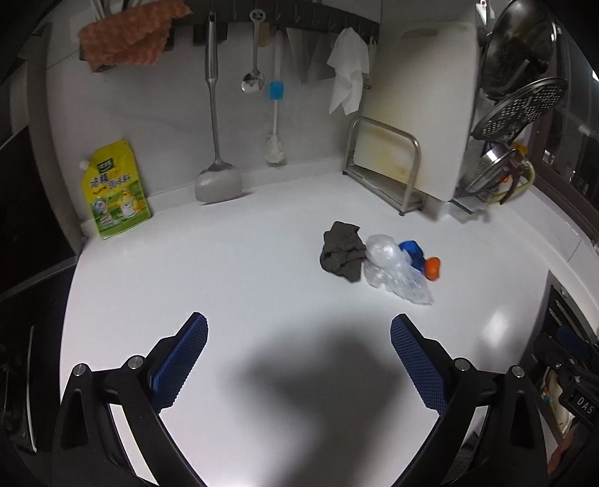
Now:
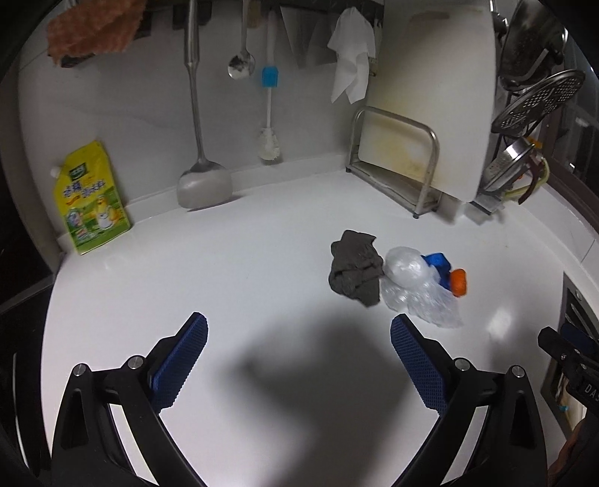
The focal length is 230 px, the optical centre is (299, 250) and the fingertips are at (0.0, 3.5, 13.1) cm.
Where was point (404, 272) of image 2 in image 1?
[379, 253]
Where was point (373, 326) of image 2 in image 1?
[357, 301]
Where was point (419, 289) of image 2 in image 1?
[393, 268]
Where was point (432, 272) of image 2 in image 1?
[404, 255]
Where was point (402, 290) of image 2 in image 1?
[379, 269]
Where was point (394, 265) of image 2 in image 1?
[372, 249]
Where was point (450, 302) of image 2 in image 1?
[421, 281]
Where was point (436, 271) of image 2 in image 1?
[408, 255]
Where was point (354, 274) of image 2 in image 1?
[340, 255]
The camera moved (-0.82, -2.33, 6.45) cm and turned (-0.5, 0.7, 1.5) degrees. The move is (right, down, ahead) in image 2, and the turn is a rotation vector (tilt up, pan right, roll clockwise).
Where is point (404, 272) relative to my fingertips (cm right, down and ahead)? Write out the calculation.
Same point in image 1: (379, 253)
Lens distortion: too large to triangulate
Depth by eye ≈ 22.0 cm
Right of the camera ≈ 10.8 cm
Down from the camera ≈ 2.2 cm
From the fingertips = (right, down, depth) - fingertips = (10.8, 2.2, 22.0) - (0.0, 3.5, 13.1) = (10.8, -1.3, 8.9) cm
If I closed now, would that point be between the fingertips? no
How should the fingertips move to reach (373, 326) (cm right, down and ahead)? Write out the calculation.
Same point in image 1: (357, 301)
Lens distortion: too large to triangulate
Depth by eye ≈ 22.6 cm
Right of the camera ≈ 7.9 cm
Down from the camera ≈ 8.0 cm
From the fingertips = (right, down, depth) - fingertips = (7.9, 8.0, 22.6) - (0.0, 3.5, 13.1) = (7.9, 4.5, 9.5) cm
If I closed now, would that point be between the fingertips? no
